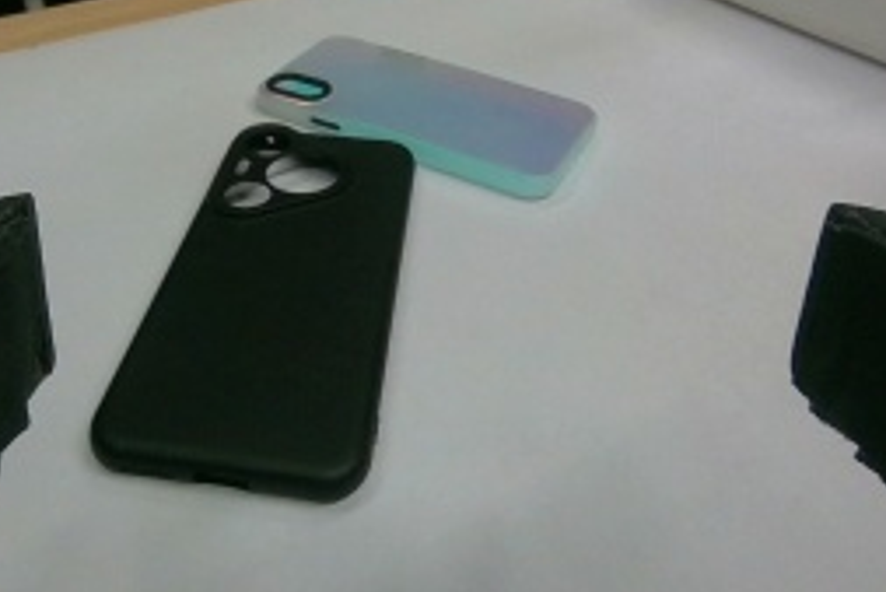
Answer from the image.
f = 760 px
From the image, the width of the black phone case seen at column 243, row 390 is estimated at 0.07 metres.
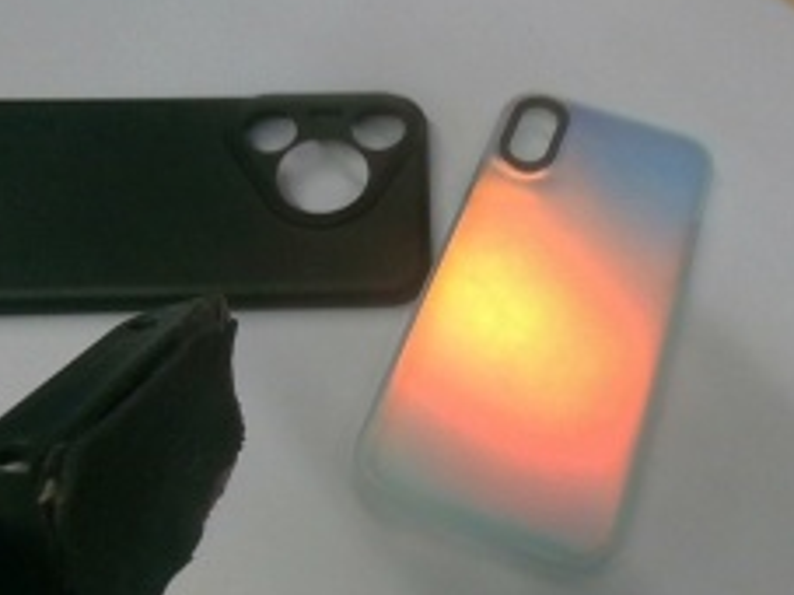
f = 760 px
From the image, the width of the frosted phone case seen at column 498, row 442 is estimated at 0.07 metres.
